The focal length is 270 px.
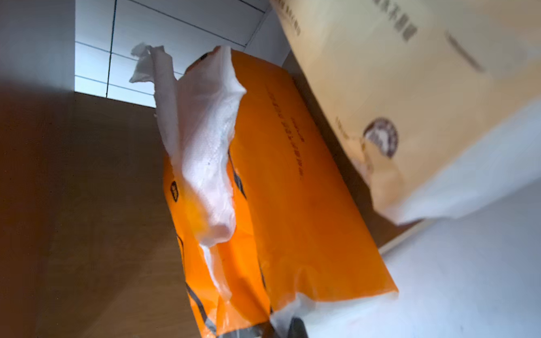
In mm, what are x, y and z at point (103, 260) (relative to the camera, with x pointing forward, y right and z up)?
(227, -134, -69)

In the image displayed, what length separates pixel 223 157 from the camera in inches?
4.57

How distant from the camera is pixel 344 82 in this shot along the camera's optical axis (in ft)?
0.291

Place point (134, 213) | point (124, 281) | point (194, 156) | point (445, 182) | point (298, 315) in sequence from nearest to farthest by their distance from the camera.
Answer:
point (445, 182) → point (298, 315) → point (194, 156) → point (124, 281) → point (134, 213)

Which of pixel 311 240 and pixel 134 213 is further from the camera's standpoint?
pixel 134 213

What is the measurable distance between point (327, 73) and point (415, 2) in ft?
0.117

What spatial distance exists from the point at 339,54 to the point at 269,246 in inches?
2.57

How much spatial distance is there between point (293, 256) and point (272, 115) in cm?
7.6

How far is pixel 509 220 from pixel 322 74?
9.0 centimetres

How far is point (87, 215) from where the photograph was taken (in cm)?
24.2

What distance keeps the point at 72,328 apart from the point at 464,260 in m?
0.245

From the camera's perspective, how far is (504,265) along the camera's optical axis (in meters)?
0.100

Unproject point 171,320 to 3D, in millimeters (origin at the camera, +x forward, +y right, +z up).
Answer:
(221, -79, -114)

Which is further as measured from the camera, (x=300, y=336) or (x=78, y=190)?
(x=78, y=190)

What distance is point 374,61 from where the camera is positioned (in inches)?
3.03

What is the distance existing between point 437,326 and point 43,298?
24.8 centimetres

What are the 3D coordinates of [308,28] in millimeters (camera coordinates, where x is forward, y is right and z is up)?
(108, 15, 51)

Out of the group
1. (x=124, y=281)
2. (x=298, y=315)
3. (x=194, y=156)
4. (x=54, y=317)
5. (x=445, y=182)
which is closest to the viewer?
(x=445, y=182)

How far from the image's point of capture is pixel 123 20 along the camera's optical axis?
0.374 m

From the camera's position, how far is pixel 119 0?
0.350m

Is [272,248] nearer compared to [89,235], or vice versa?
[272,248]

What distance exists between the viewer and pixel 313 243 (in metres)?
0.105

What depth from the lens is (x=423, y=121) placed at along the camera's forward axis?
0.063m
